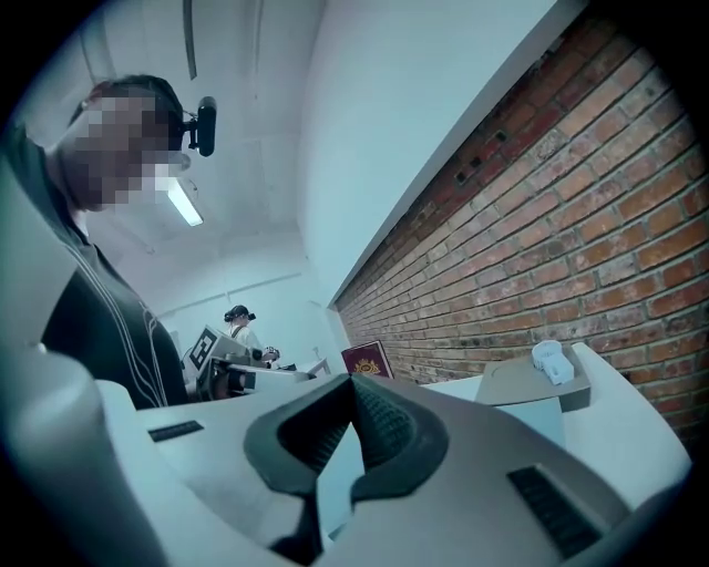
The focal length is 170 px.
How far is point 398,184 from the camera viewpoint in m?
0.575

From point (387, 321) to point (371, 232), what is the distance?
68.6cm

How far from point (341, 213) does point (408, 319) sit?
825 mm

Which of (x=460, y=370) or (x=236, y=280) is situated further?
(x=236, y=280)

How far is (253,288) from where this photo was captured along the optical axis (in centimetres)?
233.4

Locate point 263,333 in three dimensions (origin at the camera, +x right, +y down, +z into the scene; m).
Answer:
(-1.316, 0.711, 2.166)

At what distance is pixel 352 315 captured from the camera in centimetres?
189.4

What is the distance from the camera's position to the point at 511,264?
15.94 inches

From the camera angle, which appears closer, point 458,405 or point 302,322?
point 458,405

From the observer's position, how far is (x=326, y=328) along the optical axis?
7.942 feet

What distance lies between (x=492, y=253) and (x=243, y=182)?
2571mm

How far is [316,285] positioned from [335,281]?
3.395 feet

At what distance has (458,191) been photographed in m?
0.499

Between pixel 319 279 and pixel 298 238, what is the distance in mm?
1034

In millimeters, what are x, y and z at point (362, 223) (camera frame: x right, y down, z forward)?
(42, -337, 889)

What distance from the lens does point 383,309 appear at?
1219 millimetres

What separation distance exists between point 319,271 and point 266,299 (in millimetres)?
960

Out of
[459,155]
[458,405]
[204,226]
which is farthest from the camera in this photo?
[204,226]

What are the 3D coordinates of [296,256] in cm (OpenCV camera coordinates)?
(-99.0, -46.9, 270.6)

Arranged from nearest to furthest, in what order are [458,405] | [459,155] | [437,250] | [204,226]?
1. [458,405]
2. [459,155]
3. [437,250]
4. [204,226]

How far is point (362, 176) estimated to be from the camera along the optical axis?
0.762 meters

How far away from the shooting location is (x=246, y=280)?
92.13 inches

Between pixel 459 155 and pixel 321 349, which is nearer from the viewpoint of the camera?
pixel 459 155
